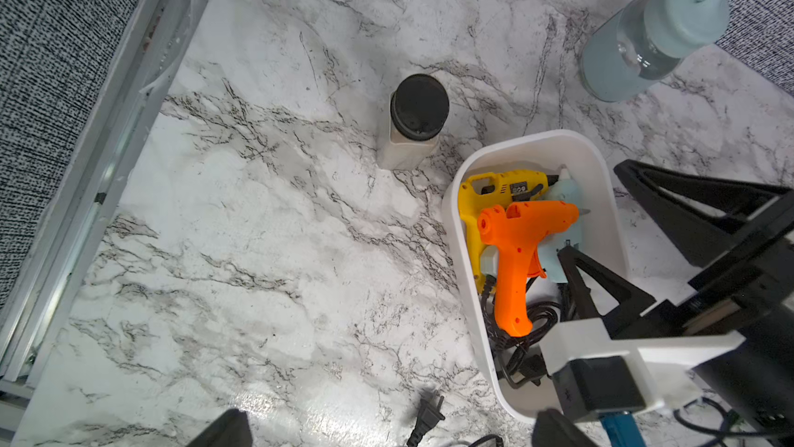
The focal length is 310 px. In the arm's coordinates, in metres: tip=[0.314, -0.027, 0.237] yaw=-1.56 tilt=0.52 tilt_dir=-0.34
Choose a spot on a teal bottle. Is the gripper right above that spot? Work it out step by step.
Teal bottle: at (675, 21)
Where the gripper would land: (343, 303)
Offset right in the picture: about 0.279 m
Offset up in the picture: about 0.234 m
Picture right, in the arm's axes = (cos(yaw), sin(yaw)) = (cos(-1.56), sin(-1.56)) = (0.011, -1.000)
Picture up, in the arm's axes = (-sin(yaw), cos(yaw)) = (1.000, 0.011)
Move = offset right * picture right + offset up * picture up = 0.279 * (0.011, -1.000) + 0.234 * (1.000, 0.011) = (0.237, -0.276) m
Target = tip + move = (0.314, -0.027) + (0.237, -0.276) = (0.551, -0.303) m
Distance to move = sqrt(0.237^2 + (-0.276)^2) = 0.364 m
Lined up (within 0.02 m)? 0.364 >= 0.02, so no
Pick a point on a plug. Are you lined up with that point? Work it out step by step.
Plug: at (430, 415)
Where the gripper would land: (343, 303)
Offset right in the picture: about 0.086 m
Offset up in the picture: about -0.107 m
Picture right, in the arm's axes = (cos(yaw), sin(yaw)) = (cos(-1.56), sin(-1.56)) = (0.011, -1.000)
Picture up, in the arm's axes = (-sin(yaw), cos(yaw)) = (1.000, 0.011)
Move = offset right * picture right + offset up * picture up = 0.086 * (0.011, -1.000) + (-0.107) * (1.000, 0.011) = (-0.106, -0.087) m
Target = tip + move = (0.314, -0.027) + (-0.106, -0.087) = (0.208, -0.114) m
Distance to move = sqrt((-0.106)^2 + (-0.087)^2) = 0.137 m
Lined up (within 0.02 m)? 0.137 >= 0.02, so no
